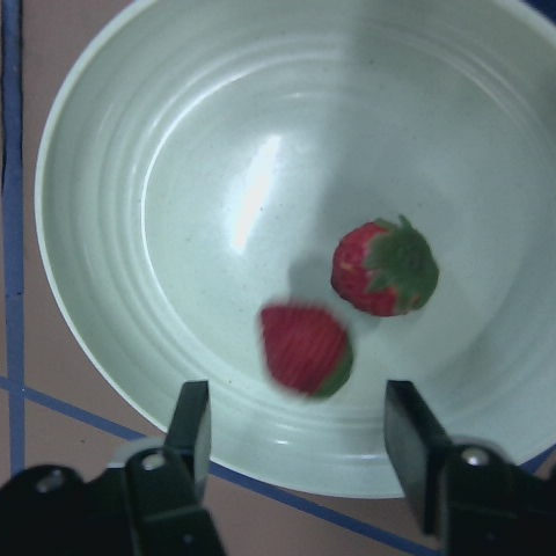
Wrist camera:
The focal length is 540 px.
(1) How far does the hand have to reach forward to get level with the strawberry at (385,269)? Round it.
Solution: 2 cm
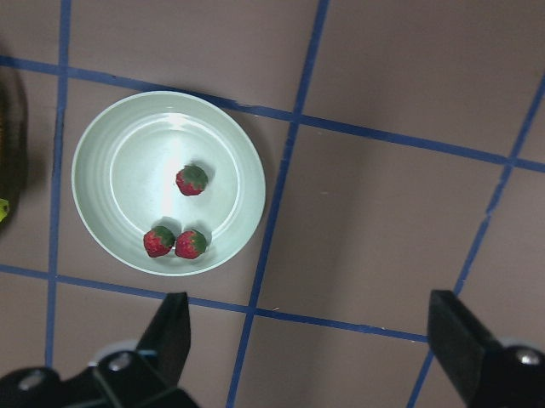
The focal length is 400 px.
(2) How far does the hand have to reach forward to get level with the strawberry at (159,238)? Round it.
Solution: 26 cm
